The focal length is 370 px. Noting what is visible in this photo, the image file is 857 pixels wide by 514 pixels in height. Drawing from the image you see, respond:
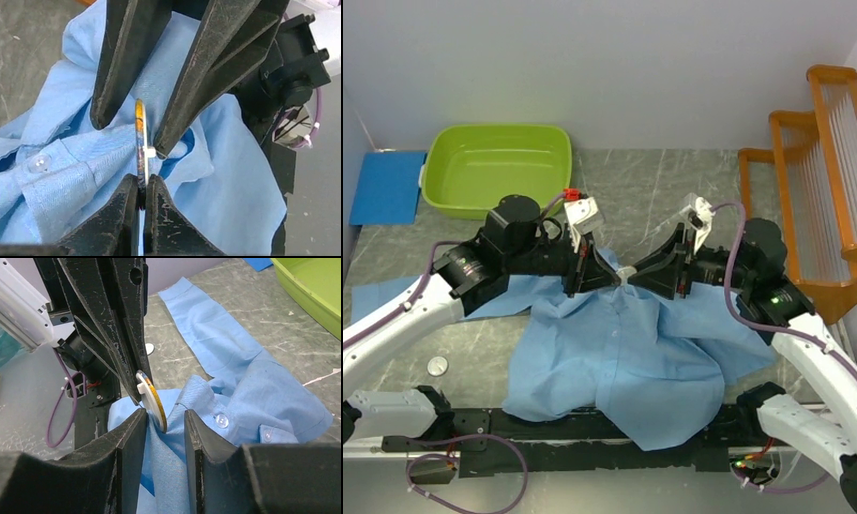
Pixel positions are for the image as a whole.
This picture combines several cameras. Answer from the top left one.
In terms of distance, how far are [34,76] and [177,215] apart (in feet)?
1.294

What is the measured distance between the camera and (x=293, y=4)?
67.0cm

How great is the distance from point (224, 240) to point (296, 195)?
16.3 centimetres

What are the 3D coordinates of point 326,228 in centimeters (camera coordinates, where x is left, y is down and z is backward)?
(-21.1, 13.5, -50.1)

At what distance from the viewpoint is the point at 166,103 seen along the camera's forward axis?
174mm

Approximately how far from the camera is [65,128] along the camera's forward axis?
188mm

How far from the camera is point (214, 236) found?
38.5cm

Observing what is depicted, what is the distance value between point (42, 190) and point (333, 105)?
552mm

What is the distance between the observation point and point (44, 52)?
46.2 centimetres

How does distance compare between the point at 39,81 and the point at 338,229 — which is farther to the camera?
the point at 338,229

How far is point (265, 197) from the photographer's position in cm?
43.4

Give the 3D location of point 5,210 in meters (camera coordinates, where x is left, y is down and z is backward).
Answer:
(0.081, 0.040, -0.178)

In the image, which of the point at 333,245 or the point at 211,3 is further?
the point at 333,245

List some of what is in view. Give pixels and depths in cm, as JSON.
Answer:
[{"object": "brooch", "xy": [142, 139], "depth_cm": 15.3}, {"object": "shirt collar", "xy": [56, 179], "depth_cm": 15.8}]

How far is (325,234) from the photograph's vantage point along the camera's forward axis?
1.627 ft

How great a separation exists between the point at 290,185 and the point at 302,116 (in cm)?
11.8

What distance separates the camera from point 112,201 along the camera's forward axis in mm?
110

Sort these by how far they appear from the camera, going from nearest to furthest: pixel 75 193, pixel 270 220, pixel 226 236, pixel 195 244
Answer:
pixel 195 244
pixel 75 193
pixel 226 236
pixel 270 220
